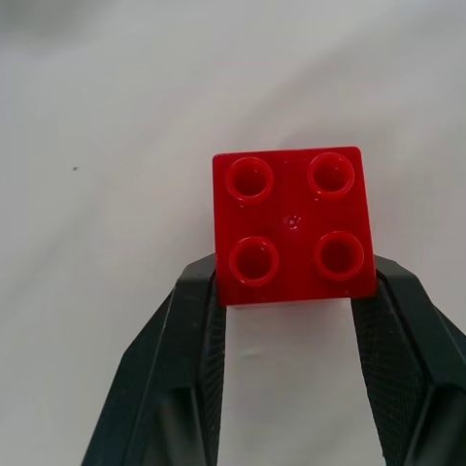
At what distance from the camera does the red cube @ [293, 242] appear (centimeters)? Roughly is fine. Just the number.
8
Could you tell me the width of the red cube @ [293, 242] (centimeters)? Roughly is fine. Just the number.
3
